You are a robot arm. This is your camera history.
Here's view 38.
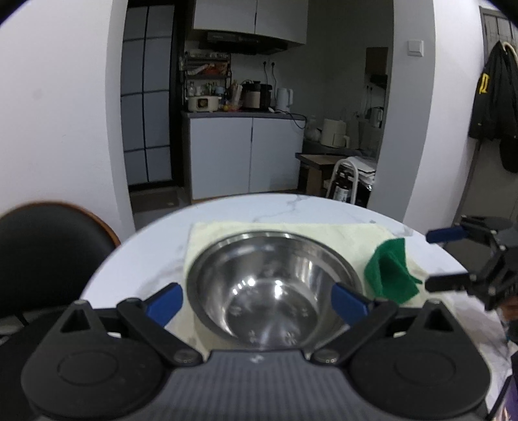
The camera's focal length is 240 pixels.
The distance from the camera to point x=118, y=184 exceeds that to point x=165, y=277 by 26.9 cm.
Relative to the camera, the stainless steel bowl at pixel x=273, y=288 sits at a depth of 25.2 cm.
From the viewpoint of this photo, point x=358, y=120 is 204.3 cm away.
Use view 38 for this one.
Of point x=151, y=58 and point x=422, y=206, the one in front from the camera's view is point x=422, y=206.
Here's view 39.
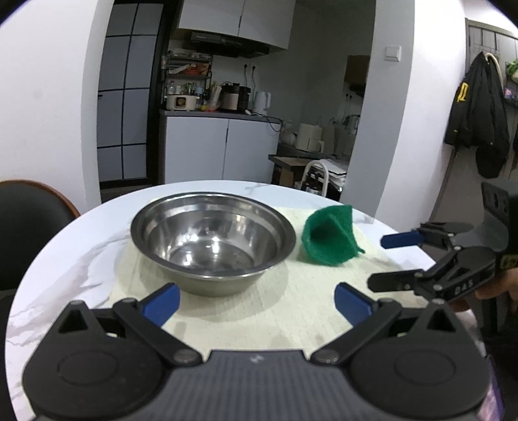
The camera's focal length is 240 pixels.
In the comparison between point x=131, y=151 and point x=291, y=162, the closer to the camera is point x=291, y=162.
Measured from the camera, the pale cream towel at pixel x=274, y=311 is 20.7 cm away.
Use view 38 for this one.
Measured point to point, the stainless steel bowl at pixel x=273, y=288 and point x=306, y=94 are 255.0 cm apart.
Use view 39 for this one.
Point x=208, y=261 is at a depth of 24.9 cm.
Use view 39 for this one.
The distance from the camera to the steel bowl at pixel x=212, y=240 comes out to 27.2 cm.
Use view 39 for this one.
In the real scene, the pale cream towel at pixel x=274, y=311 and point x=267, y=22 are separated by 224.3 cm, point to point.
